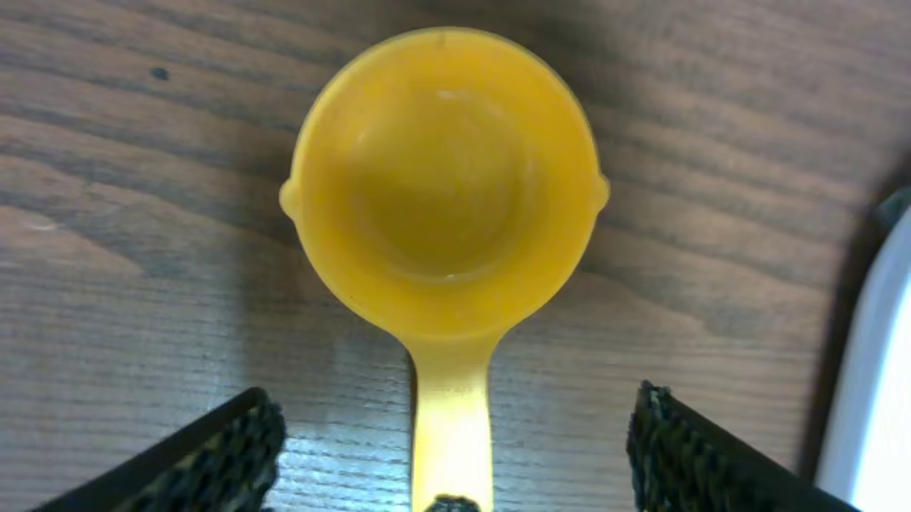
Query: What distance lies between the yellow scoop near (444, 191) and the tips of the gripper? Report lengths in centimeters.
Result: 5.7
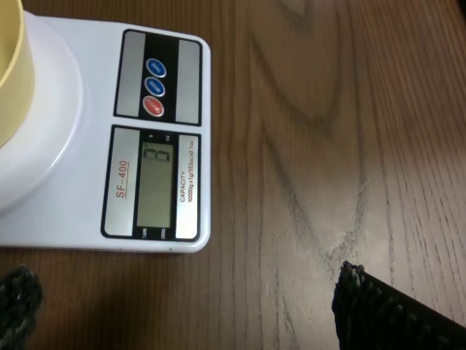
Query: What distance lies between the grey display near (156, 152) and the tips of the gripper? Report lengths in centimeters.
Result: 11.1
